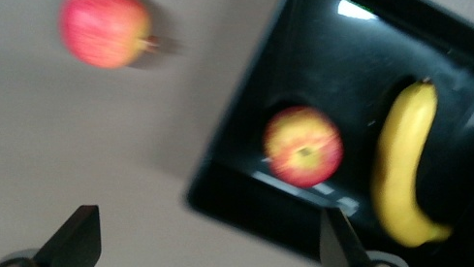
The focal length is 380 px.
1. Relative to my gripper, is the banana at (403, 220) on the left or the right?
Right.
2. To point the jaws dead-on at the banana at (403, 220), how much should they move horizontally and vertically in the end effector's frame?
Right 18.9 centimeters, then down 10.0 centimeters.
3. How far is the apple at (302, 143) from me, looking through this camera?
~34.2 centimeters.
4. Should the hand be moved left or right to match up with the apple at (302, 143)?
Right.
